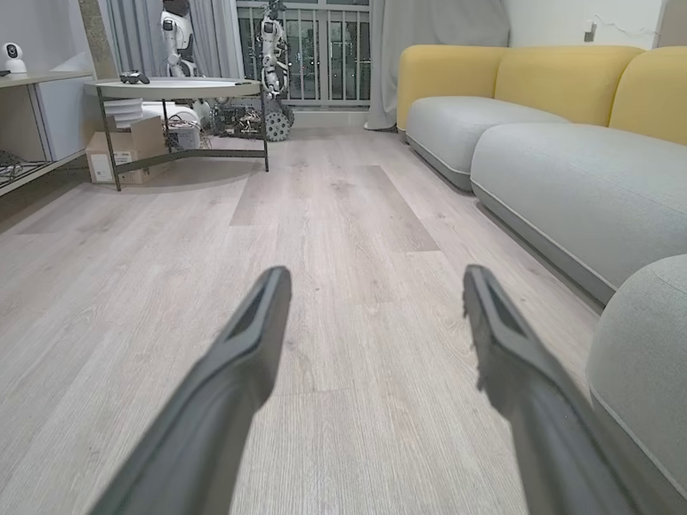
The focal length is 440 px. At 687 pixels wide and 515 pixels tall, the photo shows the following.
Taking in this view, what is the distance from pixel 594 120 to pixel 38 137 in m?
2.323

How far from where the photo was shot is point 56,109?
72.28 inches

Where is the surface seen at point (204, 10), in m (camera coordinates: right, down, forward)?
(-1.044, -1.853, 3.229)

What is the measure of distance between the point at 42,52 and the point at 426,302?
242.6cm

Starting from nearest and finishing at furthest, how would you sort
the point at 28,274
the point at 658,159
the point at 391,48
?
the point at 658,159 < the point at 28,274 < the point at 391,48

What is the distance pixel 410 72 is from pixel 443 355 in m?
2.355

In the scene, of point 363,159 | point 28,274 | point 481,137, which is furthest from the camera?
point 363,159

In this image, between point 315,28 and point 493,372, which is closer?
point 493,372

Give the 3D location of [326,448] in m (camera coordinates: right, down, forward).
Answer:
(-0.027, 0.317, 0.753)

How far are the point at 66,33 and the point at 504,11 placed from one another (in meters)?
2.971

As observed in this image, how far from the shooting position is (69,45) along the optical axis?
2542 millimetres

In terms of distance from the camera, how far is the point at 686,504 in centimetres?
48.9

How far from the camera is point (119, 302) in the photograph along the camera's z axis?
1205mm

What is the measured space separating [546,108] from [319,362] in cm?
193.2

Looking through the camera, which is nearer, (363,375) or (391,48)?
(363,375)

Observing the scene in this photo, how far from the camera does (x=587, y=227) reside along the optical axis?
1049mm

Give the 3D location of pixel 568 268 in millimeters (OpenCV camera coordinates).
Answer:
(615, 31, 1146)

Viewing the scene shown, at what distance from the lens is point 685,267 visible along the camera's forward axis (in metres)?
0.558

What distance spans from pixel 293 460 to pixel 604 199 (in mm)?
888

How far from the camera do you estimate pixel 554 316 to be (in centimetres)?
106.4

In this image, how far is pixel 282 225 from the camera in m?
1.664

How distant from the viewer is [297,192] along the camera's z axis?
2039mm

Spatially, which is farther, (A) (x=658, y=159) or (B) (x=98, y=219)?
(B) (x=98, y=219)
